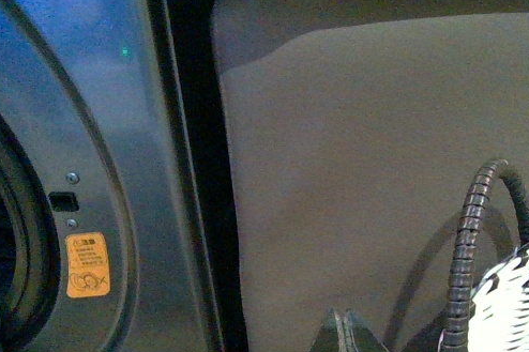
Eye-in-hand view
* **the orange sticker grasp width:** 3.6 centimetres.
* **sensor-to-orange sticker distance:** 34.5 centimetres.
* **depth to the washing machine:** 30.3 centimetres.
* **camera-to-grey cabinet distance:** 29.9 centimetres.
